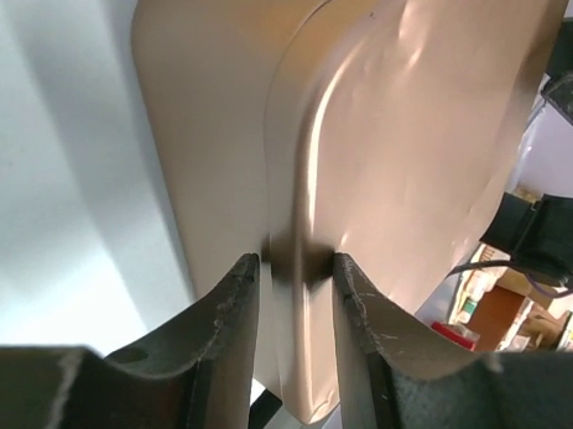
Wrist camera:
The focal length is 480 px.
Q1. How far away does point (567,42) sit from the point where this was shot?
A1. I'd say 24.5 centimetres.

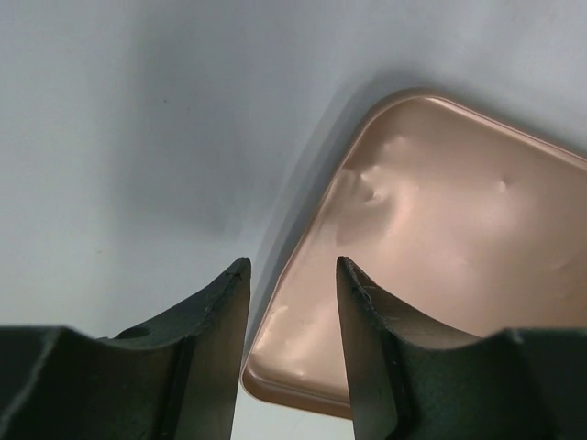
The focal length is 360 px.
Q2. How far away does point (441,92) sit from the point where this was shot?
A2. I'd say 13.0 centimetres.

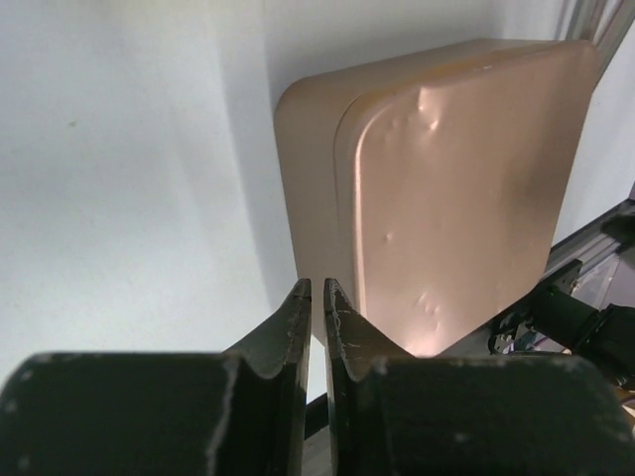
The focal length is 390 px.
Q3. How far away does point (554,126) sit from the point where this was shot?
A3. I'd say 23.4 centimetres.

